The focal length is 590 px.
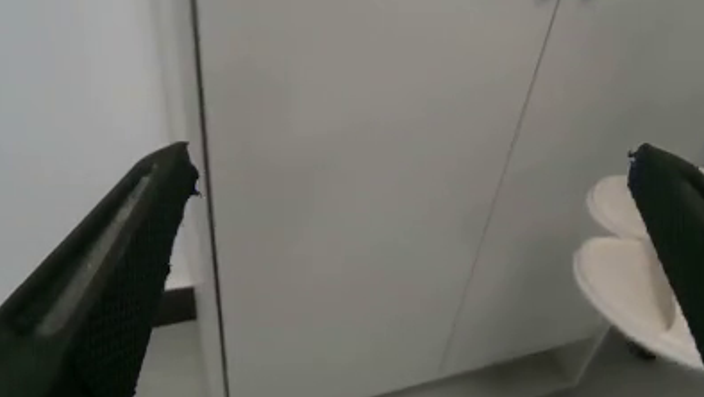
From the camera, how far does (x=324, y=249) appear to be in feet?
1.283

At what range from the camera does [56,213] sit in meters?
0.562

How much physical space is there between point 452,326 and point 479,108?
248mm

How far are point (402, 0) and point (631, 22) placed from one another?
0.546 ft

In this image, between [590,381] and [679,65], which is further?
[590,381]

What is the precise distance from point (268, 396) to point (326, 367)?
2.13 inches

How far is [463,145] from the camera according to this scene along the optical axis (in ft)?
1.223

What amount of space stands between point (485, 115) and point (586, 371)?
0.543 metres

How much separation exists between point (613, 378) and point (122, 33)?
71.5 cm

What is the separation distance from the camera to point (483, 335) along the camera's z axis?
1.853ft

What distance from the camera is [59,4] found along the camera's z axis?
0.446 metres

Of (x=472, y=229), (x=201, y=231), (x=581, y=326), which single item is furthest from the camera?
(x=581, y=326)

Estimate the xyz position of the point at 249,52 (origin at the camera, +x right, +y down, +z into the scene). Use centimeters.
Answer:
(-4.9, -7.0, 27.3)

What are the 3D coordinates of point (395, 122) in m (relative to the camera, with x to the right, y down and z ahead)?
(0.025, -0.045, 0.339)

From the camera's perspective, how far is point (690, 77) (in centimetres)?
41.0

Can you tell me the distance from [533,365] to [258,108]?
0.602 m

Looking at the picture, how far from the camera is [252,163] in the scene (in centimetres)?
31.8

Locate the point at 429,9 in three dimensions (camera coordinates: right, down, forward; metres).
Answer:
(0.040, -0.099, 0.296)

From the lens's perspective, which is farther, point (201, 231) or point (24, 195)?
point (24, 195)

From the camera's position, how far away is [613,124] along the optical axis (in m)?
0.411

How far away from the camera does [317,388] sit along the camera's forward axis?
1.723 ft

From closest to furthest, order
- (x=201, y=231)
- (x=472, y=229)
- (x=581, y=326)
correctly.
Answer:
(x=201, y=231)
(x=472, y=229)
(x=581, y=326)
